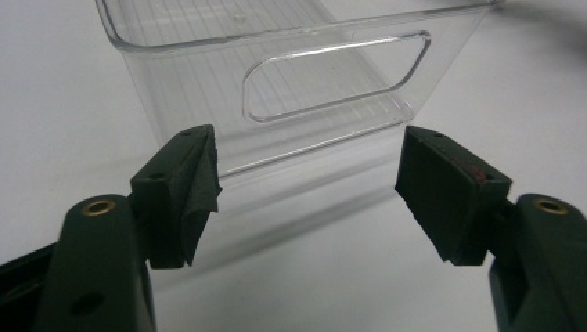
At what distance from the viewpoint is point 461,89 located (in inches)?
8.69

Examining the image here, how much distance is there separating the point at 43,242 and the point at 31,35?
0.481 ft

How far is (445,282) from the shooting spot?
0.451 ft

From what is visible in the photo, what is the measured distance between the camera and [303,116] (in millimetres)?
180

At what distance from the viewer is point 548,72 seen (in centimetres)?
25.2

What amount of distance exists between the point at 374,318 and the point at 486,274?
0.063 meters

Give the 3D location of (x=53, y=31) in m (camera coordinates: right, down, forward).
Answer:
(-0.155, -0.088, 0.194)

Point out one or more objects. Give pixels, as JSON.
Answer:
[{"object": "clear tray", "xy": [291, 89]}]

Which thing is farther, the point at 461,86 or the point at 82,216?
the point at 461,86

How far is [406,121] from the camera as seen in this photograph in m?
0.193

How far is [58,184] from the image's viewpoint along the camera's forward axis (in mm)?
137

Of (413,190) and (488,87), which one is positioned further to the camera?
(488,87)

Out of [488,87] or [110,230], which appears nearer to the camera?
[110,230]

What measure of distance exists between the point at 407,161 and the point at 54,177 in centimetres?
15.4

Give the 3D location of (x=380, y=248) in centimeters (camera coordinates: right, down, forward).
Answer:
(4.2, 3.9, 14.2)

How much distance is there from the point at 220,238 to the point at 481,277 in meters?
0.124

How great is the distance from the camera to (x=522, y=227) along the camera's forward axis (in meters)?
0.065

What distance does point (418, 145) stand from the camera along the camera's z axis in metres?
0.093
